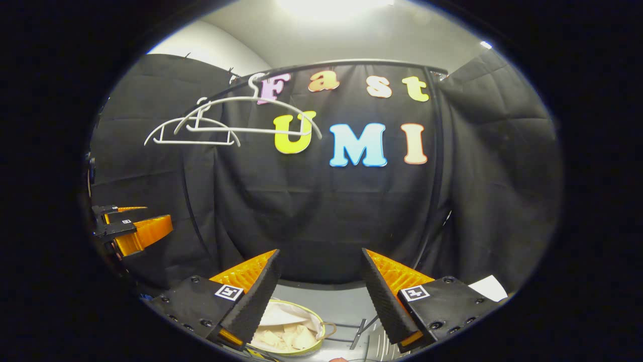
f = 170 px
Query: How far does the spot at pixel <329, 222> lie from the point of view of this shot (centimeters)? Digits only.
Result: 94.3
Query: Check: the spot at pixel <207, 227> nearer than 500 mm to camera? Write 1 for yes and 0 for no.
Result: 0
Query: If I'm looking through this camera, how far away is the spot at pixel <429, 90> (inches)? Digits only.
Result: 31.4
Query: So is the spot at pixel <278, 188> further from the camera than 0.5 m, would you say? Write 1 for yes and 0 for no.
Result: 1
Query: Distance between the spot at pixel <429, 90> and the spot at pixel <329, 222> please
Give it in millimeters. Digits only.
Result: 1303
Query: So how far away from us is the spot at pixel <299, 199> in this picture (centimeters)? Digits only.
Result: 95.8
